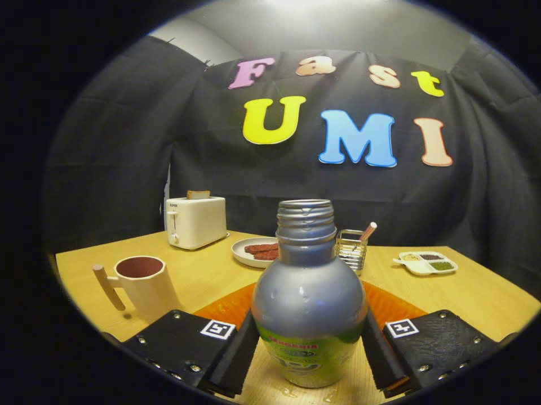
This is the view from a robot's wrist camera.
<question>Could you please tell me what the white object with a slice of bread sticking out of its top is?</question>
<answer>It is a toaster.</answer>
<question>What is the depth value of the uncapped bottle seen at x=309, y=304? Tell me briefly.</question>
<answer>Roughly 71 mm.</answer>
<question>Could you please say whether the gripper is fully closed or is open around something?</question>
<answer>Open, around a bottle.</answer>
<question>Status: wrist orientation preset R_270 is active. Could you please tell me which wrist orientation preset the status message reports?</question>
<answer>The active wrist orientation preset is R_270.</answer>
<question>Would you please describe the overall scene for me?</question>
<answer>A light wooden table stands in front of a black cloth backdrop decorated with colourful letters. Several kitchen items are arranged on the table, including a mug, a toaster and some dishes. In the foreground, a silvery bottle sits between the two jaws of a gripper.</answer>
